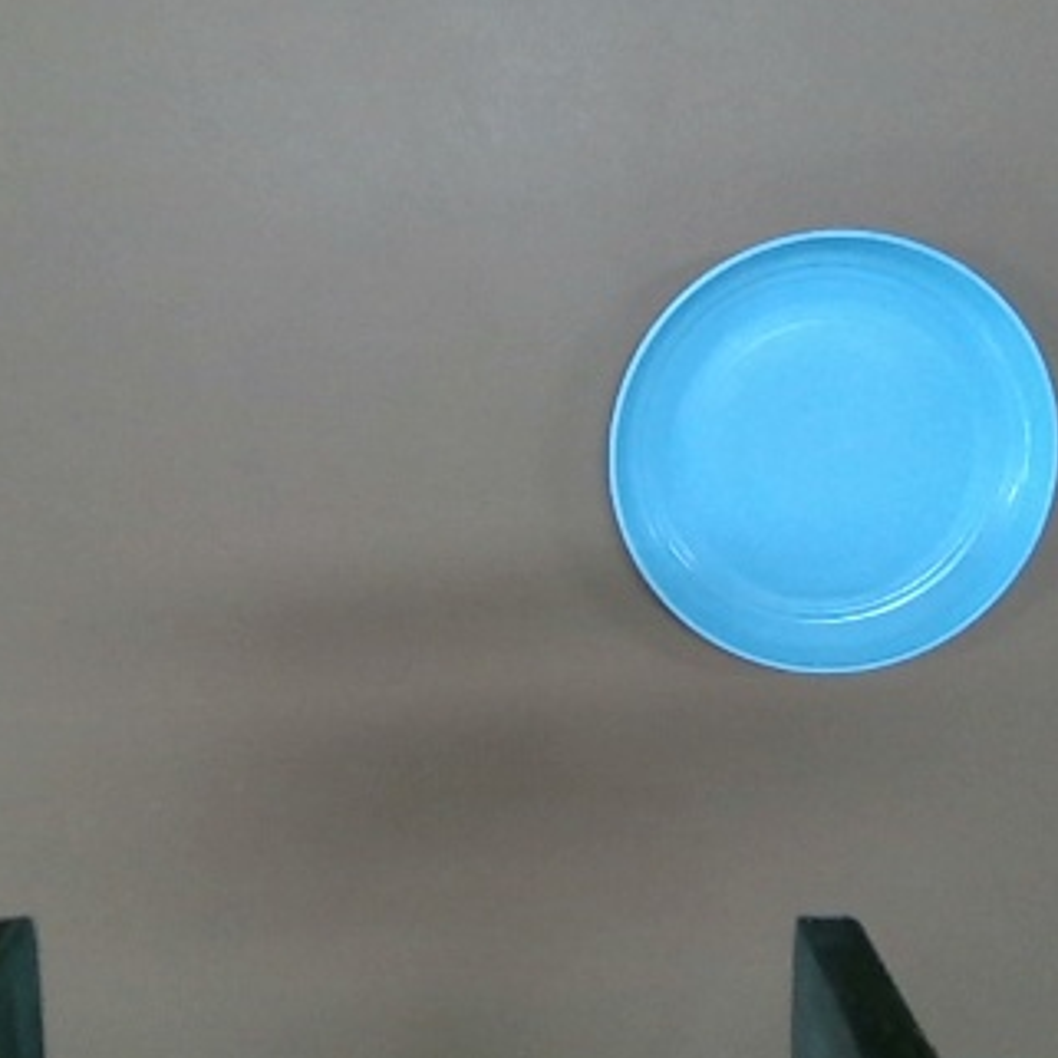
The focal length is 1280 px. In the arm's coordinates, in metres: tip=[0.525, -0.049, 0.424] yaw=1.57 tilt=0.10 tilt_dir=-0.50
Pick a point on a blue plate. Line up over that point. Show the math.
Blue plate: at (832, 433)
Where the gripper would land: (522, 438)
Gap right in the image ≈ 0.140 m
Gap up in the image ≈ 0.000 m
Image right, in the arm's axes = (cos(yaw), sin(yaw)) = (cos(1.57), sin(1.57)) = (0.001, 1.000)
Image up, in the arm's axes = (-sin(yaw), cos(yaw)) = (-1.000, 0.001)
Move = gap right × image right + gap up × image up = 0.140 × (0.001, 1.000) + 0.000 × (-1.000, 0.001) = (0.000, 0.140) m
New position = tip + move = (0.525, -0.049) + (0.000, 0.140) = (0.525, 0.091) m
Length of the move = √(0.000² + 0.140²) = 0.140 m
Already lined up (within 0.02 m)? 0.140 ≥ 0.02, so no
